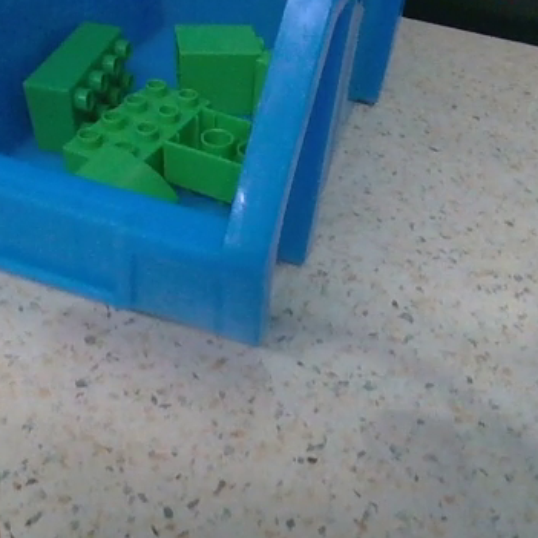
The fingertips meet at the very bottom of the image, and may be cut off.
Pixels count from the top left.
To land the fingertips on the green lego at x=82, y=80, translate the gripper 86 mm left, 41 mm up and 194 mm forward.
